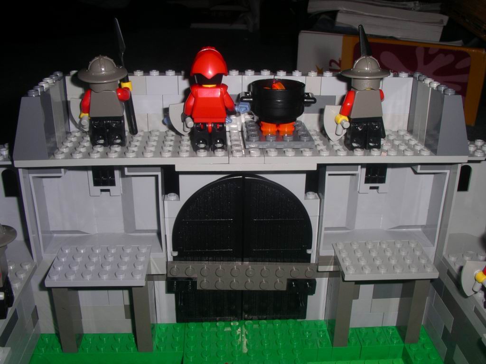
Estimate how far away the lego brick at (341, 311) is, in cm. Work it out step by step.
Edge pixels: (344, 281), (336, 346)
Physical span ≈ 3.5 cm
Apparent span = sqrt((344 - 336)^2 + (346 - 281)^2) = 65 px
Focal length ≈ 520 px
Depth = focal length * physical span / apparent span = 520 * 3.5 / 65 = 28.0 cm
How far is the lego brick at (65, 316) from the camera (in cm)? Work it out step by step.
Edge pixels: (64, 287), (73, 352)
Physical span ≈ 3.3 cm
Apparent span = sqrt((73 - 64)^2 + (352 - 287)^2) = 66 px
Depth = focal length * physical span / apparent span = 520 * 3.3 / 66 = 26.0 cm
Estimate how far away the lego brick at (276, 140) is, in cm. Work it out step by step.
Edge pixels: (242, 135), (311, 135)
Physical span ≈ 3.4 cm
Apparent span = 311 - 242 = 69 px
Depth = focal length * physical span / apparent span = 520 * 3.4 / 69 = 25.6 cm
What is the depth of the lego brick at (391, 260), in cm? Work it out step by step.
Edge pixels: (337, 261), (431, 258)
Physical span ≈ 4.9 cm
Apparent span = sqrt((431 - 337)^2 + (261 - 258)^2) = 94 px
Depth = focal length * physical span / apparent span = 520 * 4.9 / 94 = 27.1 cm
